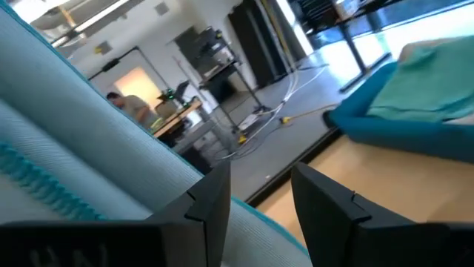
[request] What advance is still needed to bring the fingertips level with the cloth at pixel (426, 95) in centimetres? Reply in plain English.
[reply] Depth-wise, along the approach, the cloth at pixel (426, 95) lies in front of the fingers by 24.7 cm.
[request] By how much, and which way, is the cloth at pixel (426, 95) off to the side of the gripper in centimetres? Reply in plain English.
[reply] The horizontal offset in the image from the tool tip to the cloth at pixel (426, 95) is 26.1 cm right.
